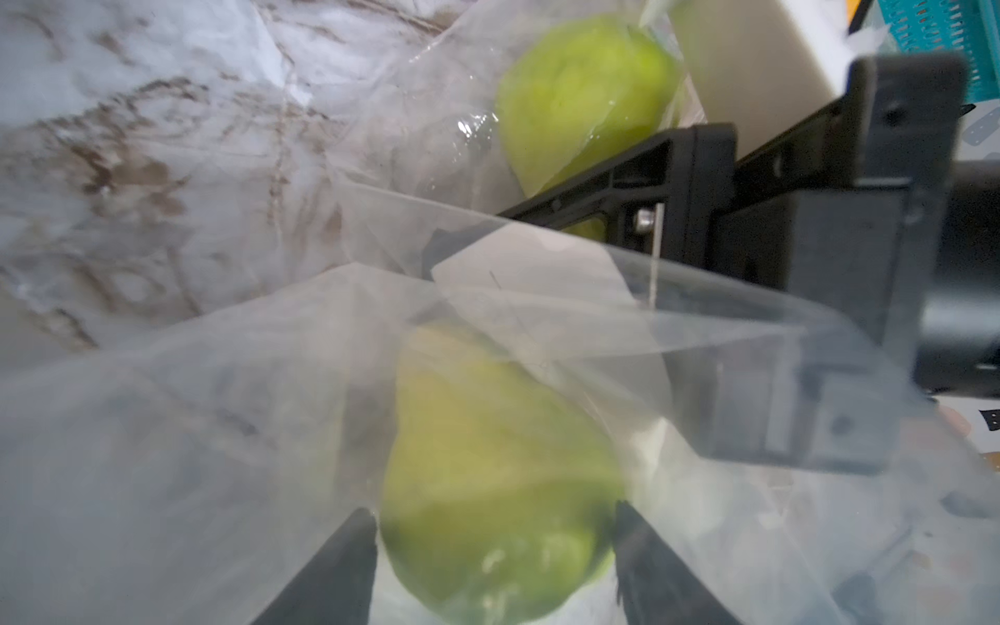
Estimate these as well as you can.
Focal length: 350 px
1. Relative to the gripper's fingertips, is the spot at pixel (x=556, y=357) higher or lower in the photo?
higher
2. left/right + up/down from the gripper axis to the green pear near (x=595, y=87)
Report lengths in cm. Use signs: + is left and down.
[-3.1, -10.0]
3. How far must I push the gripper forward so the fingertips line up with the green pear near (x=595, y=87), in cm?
6.4
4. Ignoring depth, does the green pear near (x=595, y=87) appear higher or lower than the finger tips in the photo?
higher
